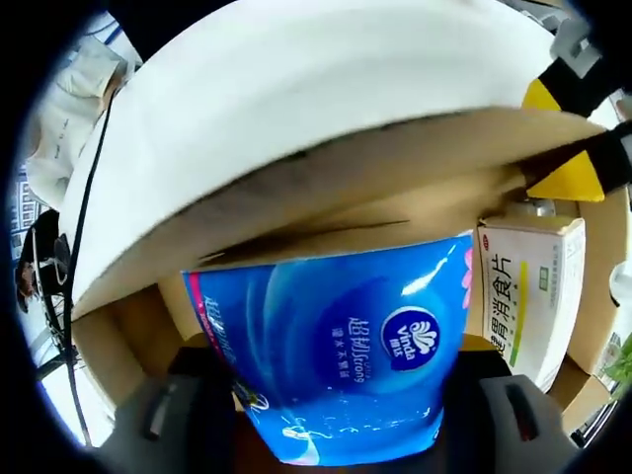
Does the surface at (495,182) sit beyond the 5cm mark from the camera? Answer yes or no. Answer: yes
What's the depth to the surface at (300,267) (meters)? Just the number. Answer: 0.053
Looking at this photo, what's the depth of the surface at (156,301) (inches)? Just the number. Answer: 4.6
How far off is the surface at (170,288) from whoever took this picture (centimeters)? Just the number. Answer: 12.0
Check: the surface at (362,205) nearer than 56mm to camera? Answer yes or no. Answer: no
